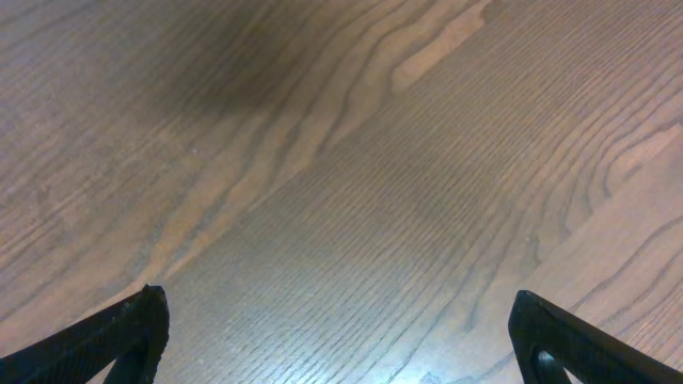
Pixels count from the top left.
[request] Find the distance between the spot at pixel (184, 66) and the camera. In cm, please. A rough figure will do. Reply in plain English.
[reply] Approximately 26 cm.
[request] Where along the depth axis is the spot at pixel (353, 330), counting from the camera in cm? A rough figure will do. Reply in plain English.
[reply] Somewhere near 26 cm.
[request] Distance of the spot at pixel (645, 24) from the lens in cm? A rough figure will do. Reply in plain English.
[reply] Roughly 31 cm from the viewpoint.
